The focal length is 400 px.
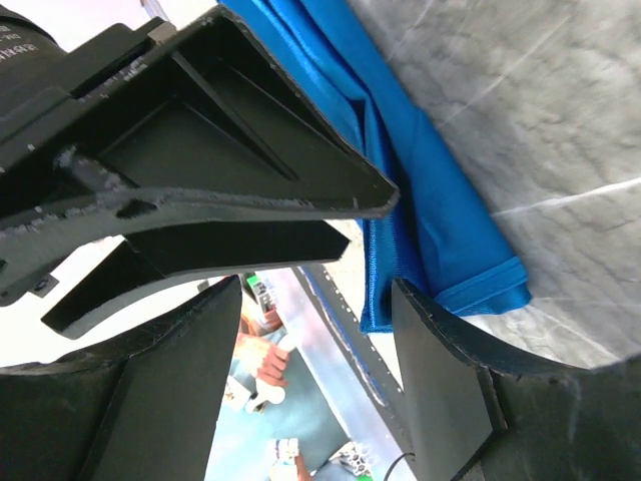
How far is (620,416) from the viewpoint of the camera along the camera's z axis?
3.6 cm

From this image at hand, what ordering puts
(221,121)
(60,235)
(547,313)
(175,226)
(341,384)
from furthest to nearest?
(341,384) > (175,226) > (547,313) > (221,121) > (60,235)

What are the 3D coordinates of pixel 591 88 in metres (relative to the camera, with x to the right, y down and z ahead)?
(0.064, -0.036, 0.095)

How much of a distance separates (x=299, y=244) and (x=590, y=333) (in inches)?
4.44

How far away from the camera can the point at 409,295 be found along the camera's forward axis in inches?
4.81

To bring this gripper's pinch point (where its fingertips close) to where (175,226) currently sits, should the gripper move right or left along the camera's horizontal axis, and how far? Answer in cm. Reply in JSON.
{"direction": "left", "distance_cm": 5.8}

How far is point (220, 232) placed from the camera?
166mm

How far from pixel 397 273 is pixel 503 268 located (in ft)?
0.127

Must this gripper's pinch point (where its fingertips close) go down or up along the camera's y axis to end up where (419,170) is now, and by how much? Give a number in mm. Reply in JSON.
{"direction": "up", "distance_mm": 44}

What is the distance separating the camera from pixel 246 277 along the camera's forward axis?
1.031 meters

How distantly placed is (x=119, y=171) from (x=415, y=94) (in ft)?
0.358

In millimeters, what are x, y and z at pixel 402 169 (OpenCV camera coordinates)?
(29, -27, 155)

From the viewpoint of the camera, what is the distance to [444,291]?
14.8 centimetres

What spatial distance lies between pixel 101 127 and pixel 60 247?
0.104 feet

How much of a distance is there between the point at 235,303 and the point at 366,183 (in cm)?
6.3

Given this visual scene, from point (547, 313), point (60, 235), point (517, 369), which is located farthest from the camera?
point (547, 313)

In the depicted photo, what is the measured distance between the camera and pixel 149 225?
0.106 meters

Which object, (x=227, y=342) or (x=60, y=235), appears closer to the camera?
(x=60, y=235)

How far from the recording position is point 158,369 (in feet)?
0.260

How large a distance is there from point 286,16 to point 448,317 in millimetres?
143

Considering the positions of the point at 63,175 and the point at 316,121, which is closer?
the point at 63,175

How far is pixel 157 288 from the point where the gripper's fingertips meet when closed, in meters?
0.063

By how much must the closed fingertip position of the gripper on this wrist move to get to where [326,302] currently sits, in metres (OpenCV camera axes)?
(0.003, 0.050, 0.275)

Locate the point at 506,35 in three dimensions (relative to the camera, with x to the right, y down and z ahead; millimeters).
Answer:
(50, -56, 108)

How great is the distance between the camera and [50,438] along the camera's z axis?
0.176 ft

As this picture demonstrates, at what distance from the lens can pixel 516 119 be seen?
0.118 m

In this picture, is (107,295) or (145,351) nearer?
(145,351)
